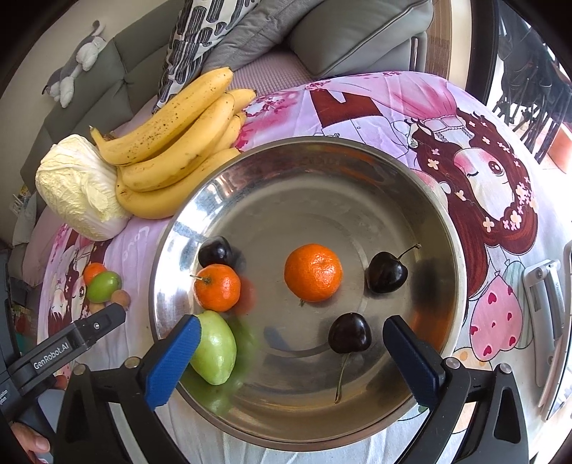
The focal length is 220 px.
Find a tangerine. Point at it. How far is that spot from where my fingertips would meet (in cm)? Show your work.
Where the fingertips would meet: at (292, 312), depth ≈ 12.9 cm
Tangerine: at (312, 268), depth ≈ 13.2 cm
Ahead = object depth - fingertip depth = 13.2 - 12.9 = 0.3 cm
Right of the fingertips ≈ 1.3 cm
Down from the fingertips ≈ -2.7 cm
Distance = √(ahead² + right² + down²) = √(0.3² + 1.3² + (-2.7)²) = 3.0 cm
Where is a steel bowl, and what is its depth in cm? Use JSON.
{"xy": [342, 195], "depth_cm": 18.1}
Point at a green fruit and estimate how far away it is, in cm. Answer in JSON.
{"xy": [213, 359], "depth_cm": 12.8}
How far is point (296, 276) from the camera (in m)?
0.14
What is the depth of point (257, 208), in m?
0.20
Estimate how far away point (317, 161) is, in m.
0.18
